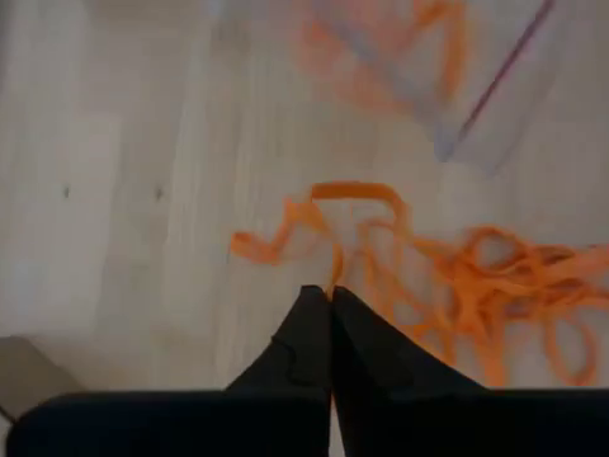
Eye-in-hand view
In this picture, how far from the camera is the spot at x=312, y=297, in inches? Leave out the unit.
3.8

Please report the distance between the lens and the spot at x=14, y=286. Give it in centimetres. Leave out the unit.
28.1

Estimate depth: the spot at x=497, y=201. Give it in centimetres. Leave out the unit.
23.9

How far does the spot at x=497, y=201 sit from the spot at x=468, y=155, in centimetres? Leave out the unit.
3.2

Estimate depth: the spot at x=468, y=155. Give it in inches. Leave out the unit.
9.7

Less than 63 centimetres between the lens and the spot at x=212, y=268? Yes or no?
yes

